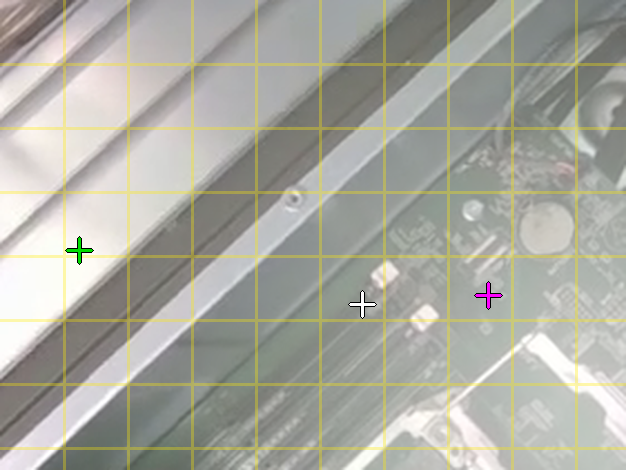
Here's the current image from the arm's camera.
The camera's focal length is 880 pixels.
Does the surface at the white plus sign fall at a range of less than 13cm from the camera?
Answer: No.
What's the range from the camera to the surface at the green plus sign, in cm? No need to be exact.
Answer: 37cm.
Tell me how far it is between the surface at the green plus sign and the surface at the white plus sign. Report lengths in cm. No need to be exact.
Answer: 13cm.
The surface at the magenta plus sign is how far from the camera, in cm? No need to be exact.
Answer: 32cm.
